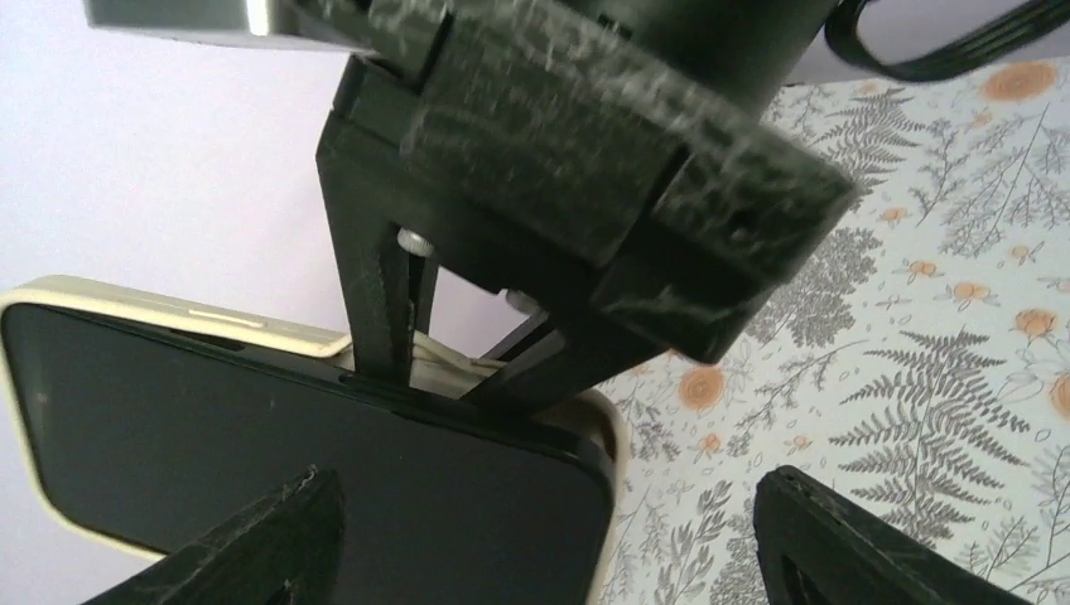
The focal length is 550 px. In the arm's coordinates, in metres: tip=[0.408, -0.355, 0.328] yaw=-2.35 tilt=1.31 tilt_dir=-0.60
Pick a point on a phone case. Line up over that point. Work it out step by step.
Phone case: pixel (447, 372)
Where the gripper would land: (614, 544)
Error right in the image ≈ -0.021 m
Error up in the image ≈ 0.033 m
Image right, in the arm's axes = (cos(yaw), sin(yaw)) = (cos(-2.35), sin(-2.35)) = (-0.703, -0.711)
Image up, in the arm's axes = (-sin(yaw), cos(yaw)) = (0.711, -0.703)
Move = error right × image right + error up × image up = -0.021 × (-0.703, -0.711) + 0.033 × (0.711, -0.703) = (0.038, -0.008) m
Target = tip + move = (0.408, -0.355) + (0.038, -0.008) = (0.446, -0.363) m
Distance to move = √(0.038² + (-0.008)²) = 0.039 m
Lined up before moving (within 0.02 m)? 0.039 ≥ 0.02, so no
